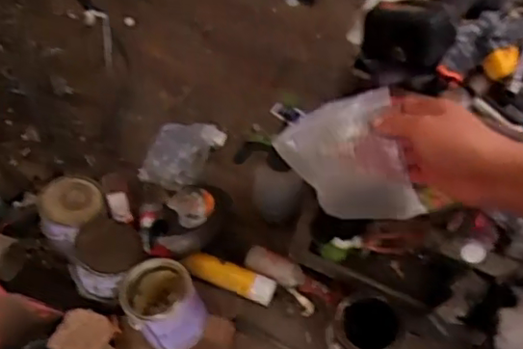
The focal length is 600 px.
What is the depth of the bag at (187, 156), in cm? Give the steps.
Endpoints: (139, 177), (226, 134)
Actual size ≈ 26.7 cm
Size in the image = √((226 - 139)² + (177 - 134)²) = 97 px
Distance = focal length · actual size / size in the image = 600 · 26.7 / 97 = 165.2 cm
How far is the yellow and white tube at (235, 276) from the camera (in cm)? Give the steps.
Endpoints: (184, 258), (274, 295)
Actual size ≈ 23.2 cm
Size in the image = √((274 - 184)² + (295 - 258)²) = 97 px
Distance = focal length · actual size / size in the image = 600 · 23.2 / 97 = 143.5 cm
